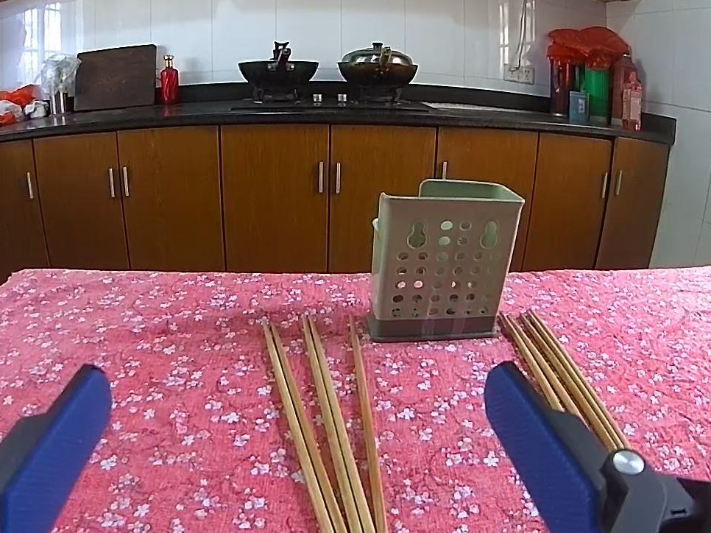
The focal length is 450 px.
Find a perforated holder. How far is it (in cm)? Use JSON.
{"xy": [443, 244], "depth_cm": 37.9}
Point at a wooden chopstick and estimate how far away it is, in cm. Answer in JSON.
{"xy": [358, 356], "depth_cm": 38.3}
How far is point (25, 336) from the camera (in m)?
0.39
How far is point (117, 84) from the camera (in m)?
1.88
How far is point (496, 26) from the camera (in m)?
1.85
